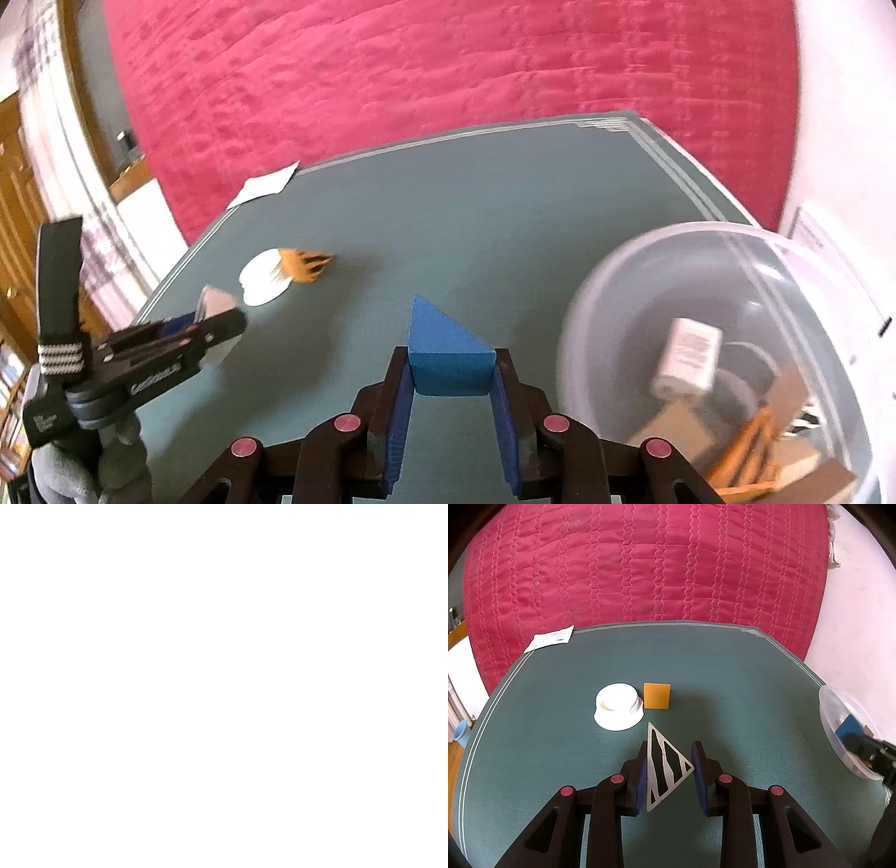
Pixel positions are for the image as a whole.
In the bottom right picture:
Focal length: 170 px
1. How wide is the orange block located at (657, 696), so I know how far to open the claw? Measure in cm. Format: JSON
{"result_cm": 3.1}
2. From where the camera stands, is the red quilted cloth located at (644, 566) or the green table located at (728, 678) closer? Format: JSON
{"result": "green table"}
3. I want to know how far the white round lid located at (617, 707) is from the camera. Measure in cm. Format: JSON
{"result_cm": 18.4}
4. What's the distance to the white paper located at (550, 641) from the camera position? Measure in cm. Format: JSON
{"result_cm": 35.9}
